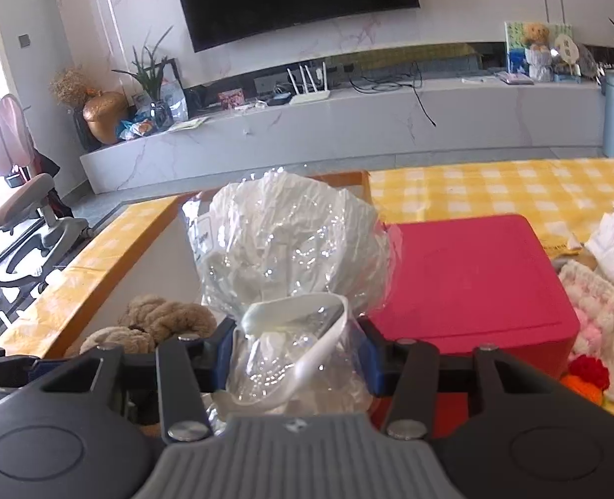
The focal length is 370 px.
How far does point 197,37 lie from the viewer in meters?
1.57

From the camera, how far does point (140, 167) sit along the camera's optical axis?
192.7cm

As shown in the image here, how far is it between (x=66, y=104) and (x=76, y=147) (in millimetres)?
385

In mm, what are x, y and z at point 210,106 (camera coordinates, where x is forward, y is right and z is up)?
(1884, -528, 781)

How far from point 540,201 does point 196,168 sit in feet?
5.67

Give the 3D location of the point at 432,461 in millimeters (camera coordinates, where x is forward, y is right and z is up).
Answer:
(50, 20, -34)

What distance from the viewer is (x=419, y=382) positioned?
74 mm

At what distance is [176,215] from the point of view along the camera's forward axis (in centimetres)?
37.0

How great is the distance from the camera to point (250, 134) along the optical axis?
1.67 metres

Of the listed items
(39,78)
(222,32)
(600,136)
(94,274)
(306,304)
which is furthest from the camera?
(39,78)

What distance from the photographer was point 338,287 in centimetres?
11.1

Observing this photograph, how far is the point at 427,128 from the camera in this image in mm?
1464

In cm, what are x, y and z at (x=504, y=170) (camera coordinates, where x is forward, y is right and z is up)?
(48.5, 29.1, 11.4)

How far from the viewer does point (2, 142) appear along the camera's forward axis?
1204 millimetres

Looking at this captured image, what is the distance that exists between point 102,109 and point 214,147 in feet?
2.55

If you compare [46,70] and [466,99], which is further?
[46,70]

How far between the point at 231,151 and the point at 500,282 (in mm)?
1717

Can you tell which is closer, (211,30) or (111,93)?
(211,30)

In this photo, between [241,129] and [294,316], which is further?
[241,129]

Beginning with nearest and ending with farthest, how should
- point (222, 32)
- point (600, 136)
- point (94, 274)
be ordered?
point (94, 274) < point (600, 136) < point (222, 32)

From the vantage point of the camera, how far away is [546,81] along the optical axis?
1.27 meters

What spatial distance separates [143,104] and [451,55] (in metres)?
1.70

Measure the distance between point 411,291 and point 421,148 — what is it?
1.49m
